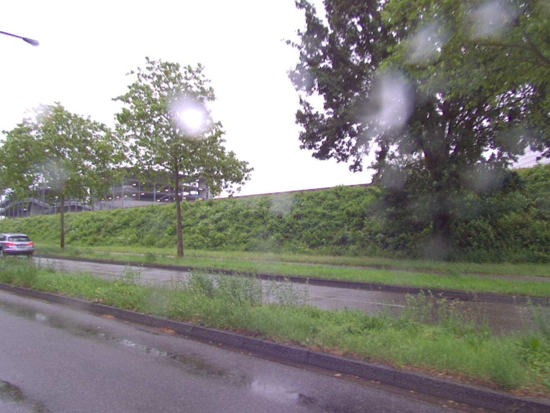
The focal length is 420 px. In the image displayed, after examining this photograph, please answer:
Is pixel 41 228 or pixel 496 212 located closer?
pixel 496 212

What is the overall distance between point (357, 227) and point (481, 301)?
65.8ft

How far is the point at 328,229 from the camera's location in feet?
103

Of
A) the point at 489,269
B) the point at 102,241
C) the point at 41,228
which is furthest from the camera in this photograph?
the point at 41,228

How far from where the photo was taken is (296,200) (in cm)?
3851

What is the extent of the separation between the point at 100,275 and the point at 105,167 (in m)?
25.5

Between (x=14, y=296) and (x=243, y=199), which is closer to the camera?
(x=14, y=296)

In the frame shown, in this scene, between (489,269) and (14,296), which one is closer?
(14,296)

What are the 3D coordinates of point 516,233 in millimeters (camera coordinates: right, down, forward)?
(13209, 1453, 22992)

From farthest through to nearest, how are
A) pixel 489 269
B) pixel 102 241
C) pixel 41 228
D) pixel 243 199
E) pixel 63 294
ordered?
pixel 41 228 → pixel 102 241 → pixel 243 199 → pixel 489 269 → pixel 63 294

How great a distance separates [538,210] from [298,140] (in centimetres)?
1410

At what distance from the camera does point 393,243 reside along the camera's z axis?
2698 centimetres

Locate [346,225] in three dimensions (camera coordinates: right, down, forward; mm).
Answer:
(5397, 1395, 31443)

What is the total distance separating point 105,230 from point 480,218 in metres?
45.5

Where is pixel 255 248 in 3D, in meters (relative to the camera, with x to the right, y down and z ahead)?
(-1.56, 3.31, 33.21)

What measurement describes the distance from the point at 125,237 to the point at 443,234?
37542mm

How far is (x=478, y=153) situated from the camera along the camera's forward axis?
1982 centimetres

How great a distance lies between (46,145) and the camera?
2942 cm

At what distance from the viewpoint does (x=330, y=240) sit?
30.5m

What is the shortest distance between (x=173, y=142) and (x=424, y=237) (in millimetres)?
15836

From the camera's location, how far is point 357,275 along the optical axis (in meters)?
14.3

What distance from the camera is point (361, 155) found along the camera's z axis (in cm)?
2490

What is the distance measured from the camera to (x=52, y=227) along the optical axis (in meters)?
71.4
